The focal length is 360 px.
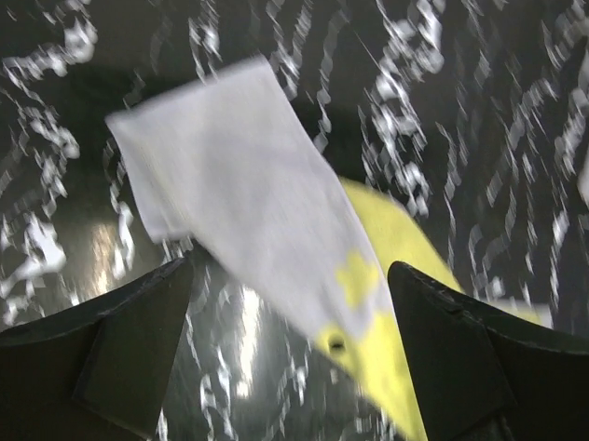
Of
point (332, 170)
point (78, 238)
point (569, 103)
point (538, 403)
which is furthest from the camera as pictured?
point (569, 103)

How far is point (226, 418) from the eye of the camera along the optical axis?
0.301 metres

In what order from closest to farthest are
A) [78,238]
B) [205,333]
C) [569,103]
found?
[78,238]
[205,333]
[569,103]

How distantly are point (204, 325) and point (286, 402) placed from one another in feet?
0.335

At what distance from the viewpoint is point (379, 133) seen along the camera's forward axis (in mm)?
323

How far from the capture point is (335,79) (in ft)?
1.014

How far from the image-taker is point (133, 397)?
0.094 meters

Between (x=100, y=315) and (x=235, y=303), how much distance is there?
0.217 metres

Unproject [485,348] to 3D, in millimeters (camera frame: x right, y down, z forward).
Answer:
(40, 27, 76)

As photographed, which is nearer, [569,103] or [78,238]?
[78,238]

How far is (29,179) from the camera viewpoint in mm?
252

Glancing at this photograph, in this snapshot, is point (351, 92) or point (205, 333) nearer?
point (205, 333)

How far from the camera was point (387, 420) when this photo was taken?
1.126 feet

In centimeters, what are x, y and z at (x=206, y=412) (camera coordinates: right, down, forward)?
(-7.3, 15.9, 29.6)

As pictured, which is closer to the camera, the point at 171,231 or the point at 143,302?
the point at 143,302

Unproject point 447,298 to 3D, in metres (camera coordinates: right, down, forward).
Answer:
(0.043, 0.022, 0.101)

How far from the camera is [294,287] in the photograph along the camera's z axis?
0.309 metres

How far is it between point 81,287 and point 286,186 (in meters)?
0.173

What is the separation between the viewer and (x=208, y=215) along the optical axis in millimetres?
287

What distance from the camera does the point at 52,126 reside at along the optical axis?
0.254m

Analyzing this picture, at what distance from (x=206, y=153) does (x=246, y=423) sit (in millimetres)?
228

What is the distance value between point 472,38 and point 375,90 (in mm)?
118

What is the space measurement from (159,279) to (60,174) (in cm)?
19.6
